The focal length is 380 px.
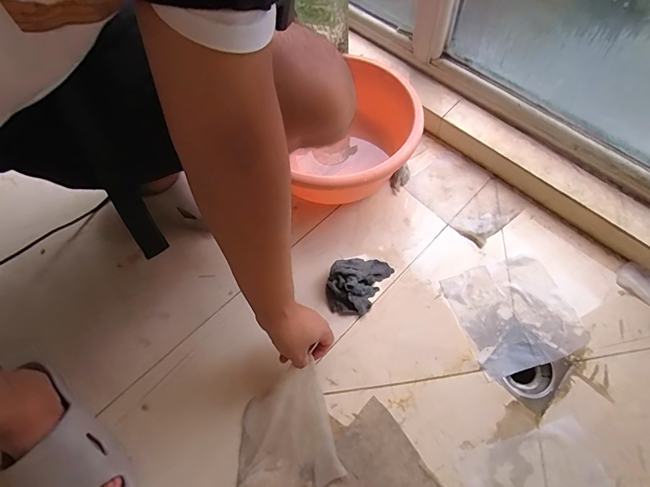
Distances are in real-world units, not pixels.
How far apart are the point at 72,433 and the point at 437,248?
0.577m

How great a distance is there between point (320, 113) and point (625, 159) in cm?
53.8

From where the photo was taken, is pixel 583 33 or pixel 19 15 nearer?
pixel 19 15

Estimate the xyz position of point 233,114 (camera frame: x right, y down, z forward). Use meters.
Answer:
(-0.067, -0.097, 0.294)

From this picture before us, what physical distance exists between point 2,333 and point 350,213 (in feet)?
1.807

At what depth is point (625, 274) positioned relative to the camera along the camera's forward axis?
58.8 cm

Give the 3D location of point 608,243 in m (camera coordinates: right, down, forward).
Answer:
(0.481, 0.000, 0.606)

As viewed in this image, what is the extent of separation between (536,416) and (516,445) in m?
0.052

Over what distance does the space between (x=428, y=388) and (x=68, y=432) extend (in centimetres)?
47.2

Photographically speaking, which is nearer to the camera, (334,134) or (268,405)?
(334,134)

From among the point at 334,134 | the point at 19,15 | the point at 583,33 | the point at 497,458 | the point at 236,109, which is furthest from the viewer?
the point at 583,33

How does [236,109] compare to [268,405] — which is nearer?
[236,109]

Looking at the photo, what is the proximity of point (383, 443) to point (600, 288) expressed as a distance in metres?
0.430

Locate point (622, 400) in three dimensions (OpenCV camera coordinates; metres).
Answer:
(0.425, 0.225, 0.508)

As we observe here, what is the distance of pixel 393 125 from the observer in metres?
0.723

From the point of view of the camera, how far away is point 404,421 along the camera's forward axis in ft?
1.720

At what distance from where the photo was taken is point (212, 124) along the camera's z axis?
11.82 inches

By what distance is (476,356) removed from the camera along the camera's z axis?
55.7 centimetres

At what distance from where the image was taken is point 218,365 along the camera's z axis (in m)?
0.584

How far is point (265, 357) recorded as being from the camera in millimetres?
575

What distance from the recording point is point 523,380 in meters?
0.553

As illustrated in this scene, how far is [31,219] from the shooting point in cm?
76.3

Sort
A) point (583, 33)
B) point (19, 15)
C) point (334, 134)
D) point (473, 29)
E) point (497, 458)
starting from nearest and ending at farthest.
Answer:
point (19, 15), point (334, 134), point (497, 458), point (583, 33), point (473, 29)
